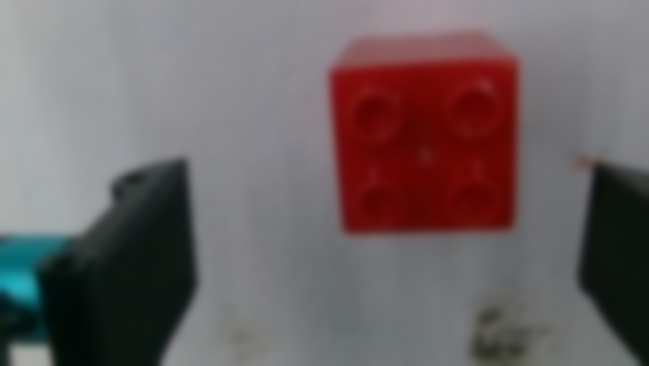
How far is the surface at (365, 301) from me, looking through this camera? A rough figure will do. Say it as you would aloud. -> Sixteen centimetres.
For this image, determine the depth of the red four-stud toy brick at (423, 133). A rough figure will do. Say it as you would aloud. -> Eleven centimetres.
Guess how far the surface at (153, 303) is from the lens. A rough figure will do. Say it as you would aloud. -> Nine centimetres.
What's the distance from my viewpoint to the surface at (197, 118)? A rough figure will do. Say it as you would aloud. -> Fourteen centimetres.
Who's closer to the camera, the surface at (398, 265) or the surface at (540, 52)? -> The surface at (540, 52).
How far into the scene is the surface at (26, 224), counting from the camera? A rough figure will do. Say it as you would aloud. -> Sixteen centimetres.
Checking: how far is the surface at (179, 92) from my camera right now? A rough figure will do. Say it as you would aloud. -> Fourteen centimetres.
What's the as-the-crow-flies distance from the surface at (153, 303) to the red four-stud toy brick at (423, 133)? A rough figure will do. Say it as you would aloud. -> Six centimetres.
